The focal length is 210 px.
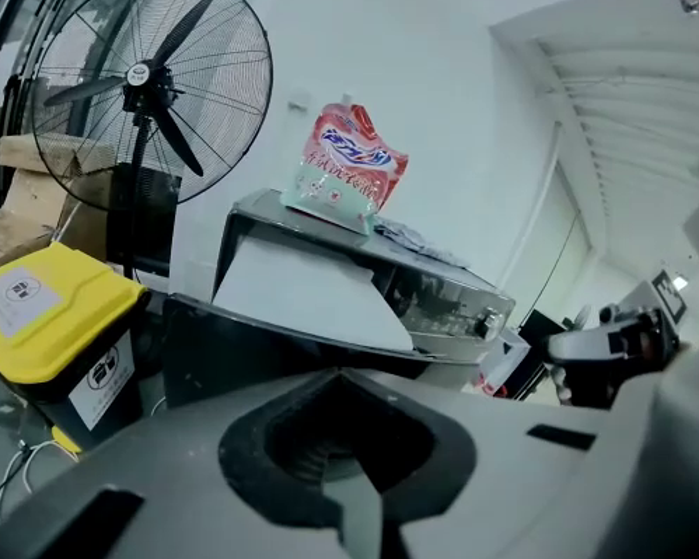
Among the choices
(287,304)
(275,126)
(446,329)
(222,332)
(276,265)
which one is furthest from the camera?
(275,126)

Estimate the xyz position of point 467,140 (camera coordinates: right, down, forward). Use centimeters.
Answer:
(71.5, -80.8, 102.0)

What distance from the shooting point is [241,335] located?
103mm

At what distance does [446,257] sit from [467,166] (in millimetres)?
987

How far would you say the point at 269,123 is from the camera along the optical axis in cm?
72.5

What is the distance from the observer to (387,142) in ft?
2.982

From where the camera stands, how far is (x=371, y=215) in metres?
0.365

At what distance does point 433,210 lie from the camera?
1156 mm

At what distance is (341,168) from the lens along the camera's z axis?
32.5cm

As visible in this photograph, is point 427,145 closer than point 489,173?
Yes

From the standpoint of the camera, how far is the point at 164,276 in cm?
103.0

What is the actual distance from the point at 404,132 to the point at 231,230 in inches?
41.82

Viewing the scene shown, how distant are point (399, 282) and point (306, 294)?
0.460 feet

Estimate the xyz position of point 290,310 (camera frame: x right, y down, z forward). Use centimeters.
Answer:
(-4.5, 2.4, 15.8)

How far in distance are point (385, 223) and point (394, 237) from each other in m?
0.118

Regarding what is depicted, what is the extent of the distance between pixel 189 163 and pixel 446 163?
4.018 feet

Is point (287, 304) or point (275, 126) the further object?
point (275, 126)

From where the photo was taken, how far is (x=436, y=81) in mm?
815

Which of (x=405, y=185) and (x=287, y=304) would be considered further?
(x=405, y=185)

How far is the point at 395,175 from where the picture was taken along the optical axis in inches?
15.61

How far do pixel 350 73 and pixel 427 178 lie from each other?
2.191ft

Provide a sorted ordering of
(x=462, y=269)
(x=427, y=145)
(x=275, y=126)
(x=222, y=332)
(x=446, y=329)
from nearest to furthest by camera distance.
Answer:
(x=222, y=332) < (x=446, y=329) < (x=462, y=269) < (x=275, y=126) < (x=427, y=145)

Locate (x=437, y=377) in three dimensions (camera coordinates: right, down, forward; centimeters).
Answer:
(6.2, 6.9, 13.8)
